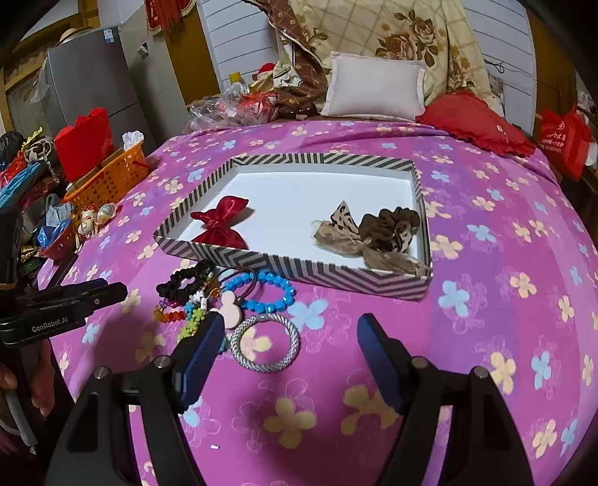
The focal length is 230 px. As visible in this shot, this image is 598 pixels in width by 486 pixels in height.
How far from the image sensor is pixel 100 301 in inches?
5.77

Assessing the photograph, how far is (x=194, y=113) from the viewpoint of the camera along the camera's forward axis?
0.785m

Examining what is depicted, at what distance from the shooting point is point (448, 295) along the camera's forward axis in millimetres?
176

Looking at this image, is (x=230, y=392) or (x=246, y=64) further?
(x=246, y=64)

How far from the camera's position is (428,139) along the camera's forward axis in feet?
1.427

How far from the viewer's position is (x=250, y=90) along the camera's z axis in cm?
88.2

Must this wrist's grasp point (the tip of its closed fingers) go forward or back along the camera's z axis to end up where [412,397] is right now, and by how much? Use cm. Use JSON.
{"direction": "back", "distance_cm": 7.3}

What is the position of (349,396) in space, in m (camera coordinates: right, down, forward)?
(0.045, 0.103, 0.141)

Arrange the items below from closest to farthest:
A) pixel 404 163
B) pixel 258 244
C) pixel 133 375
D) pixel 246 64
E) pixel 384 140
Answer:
pixel 133 375 < pixel 258 244 < pixel 404 163 < pixel 384 140 < pixel 246 64

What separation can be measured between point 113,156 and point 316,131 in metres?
0.596

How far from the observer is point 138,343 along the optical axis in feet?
0.660

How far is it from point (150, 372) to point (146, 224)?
1.314ft

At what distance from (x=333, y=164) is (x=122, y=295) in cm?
34.3

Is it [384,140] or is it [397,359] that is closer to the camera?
[397,359]

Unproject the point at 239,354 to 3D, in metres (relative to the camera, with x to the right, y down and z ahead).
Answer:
(-0.042, 0.083, 0.177)

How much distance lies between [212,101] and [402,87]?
828mm

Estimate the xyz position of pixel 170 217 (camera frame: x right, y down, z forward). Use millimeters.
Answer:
(-171, -56, 298)

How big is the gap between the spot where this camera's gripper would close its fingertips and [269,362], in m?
0.069

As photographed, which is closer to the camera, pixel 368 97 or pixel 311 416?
pixel 311 416

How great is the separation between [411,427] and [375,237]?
17.4 cm

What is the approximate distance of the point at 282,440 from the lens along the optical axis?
126 mm

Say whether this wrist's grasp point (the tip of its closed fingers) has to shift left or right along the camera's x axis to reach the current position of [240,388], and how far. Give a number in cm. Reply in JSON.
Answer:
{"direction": "left", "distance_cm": 4.0}

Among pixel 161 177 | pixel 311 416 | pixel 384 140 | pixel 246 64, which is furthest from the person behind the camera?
pixel 246 64

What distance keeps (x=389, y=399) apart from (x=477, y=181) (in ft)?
1.373

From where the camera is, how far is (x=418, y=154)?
380 mm

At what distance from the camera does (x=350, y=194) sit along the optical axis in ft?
1.005

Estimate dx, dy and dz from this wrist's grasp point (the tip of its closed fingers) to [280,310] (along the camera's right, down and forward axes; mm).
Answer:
(-8, 13, 73)
